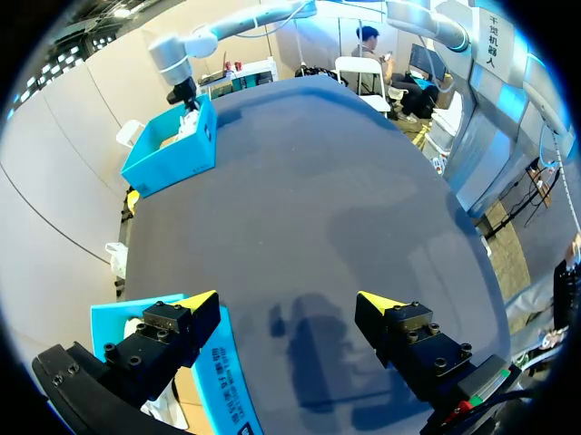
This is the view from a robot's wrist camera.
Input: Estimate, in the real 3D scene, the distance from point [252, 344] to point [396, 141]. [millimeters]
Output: ~676 millimetres
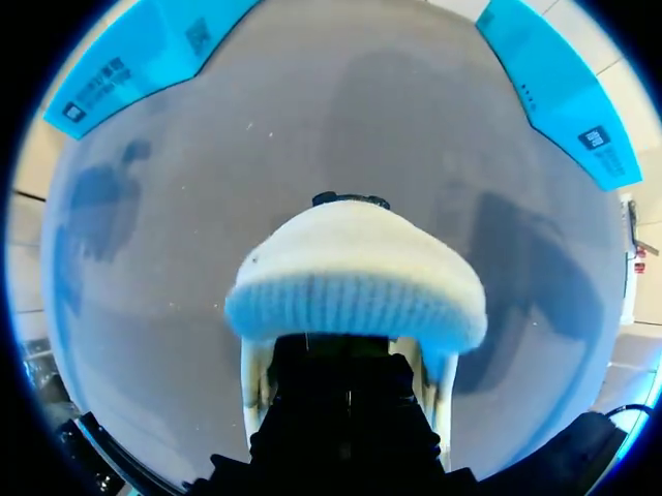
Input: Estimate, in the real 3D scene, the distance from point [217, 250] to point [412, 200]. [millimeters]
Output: ~141 millimetres
